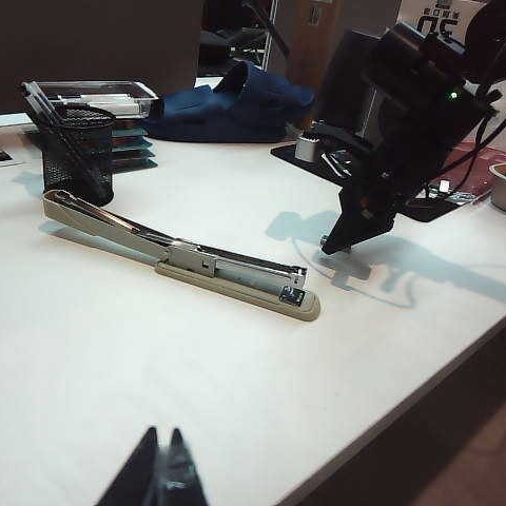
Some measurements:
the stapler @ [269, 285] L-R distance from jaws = 6.2 cm to the right.
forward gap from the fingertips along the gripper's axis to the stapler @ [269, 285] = 31.1 cm.
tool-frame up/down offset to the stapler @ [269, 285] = 16.2 cm down.
